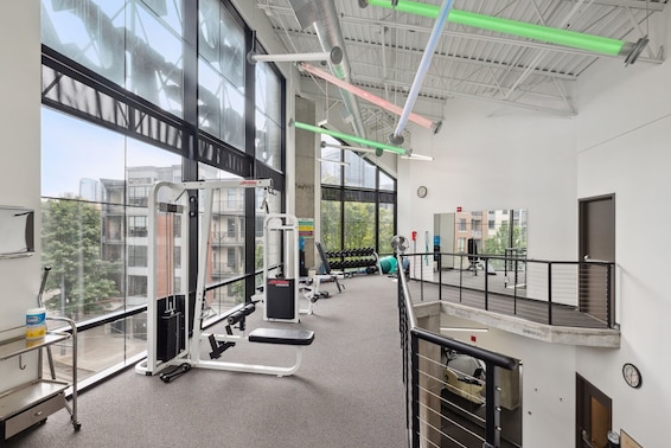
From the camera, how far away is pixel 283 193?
9.52 metres

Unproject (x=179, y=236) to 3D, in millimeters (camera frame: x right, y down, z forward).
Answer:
(-2326, 184, 4672)

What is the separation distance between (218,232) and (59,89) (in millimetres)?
3407

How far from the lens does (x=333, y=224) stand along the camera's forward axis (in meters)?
11.8

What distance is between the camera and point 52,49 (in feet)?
9.12

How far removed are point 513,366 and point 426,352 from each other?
14.3 feet

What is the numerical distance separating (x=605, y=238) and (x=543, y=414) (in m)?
3.43

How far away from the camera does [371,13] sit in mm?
6099

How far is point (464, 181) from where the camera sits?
342 inches

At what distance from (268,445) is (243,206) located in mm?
5163

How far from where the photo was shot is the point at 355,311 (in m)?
6.53

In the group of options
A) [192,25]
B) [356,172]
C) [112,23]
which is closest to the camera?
[112,23]

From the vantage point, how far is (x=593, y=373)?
5427 mm

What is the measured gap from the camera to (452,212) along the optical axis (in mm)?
8990

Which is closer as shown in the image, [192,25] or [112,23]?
[112,23]

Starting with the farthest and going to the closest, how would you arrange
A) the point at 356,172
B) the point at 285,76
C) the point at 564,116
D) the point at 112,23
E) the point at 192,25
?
the point at 356,172 → the point at 285,76 → the point at 564,116 → the point at 192,25 → the point at 112,23

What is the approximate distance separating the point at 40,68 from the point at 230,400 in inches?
130

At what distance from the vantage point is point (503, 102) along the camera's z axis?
6.44 m

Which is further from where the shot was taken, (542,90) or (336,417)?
(542,90)

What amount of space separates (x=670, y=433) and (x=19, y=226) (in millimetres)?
6960

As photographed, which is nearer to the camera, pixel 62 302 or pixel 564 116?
pixel 62 302

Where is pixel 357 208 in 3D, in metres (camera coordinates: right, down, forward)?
(0.82, -0.62, 12.46)

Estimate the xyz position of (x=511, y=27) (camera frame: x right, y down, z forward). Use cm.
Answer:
(186, -208, 344)
